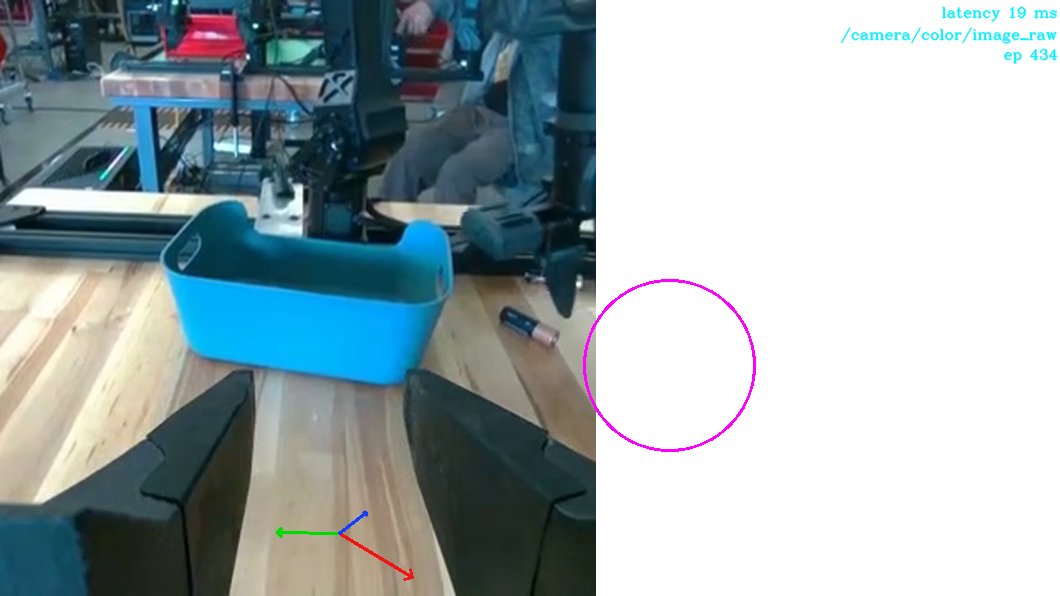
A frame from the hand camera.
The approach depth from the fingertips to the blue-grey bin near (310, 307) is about 23 cm.
